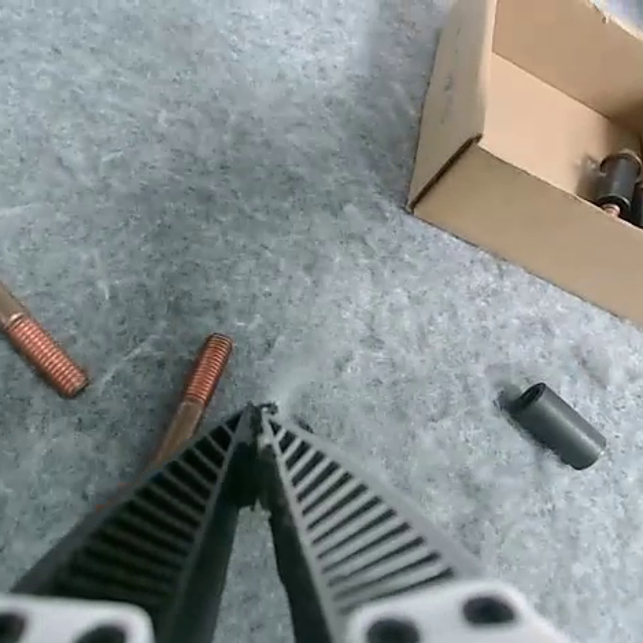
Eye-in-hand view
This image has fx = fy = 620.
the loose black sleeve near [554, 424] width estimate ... 2 cm
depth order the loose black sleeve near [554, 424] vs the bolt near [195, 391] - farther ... the loose black sleeve
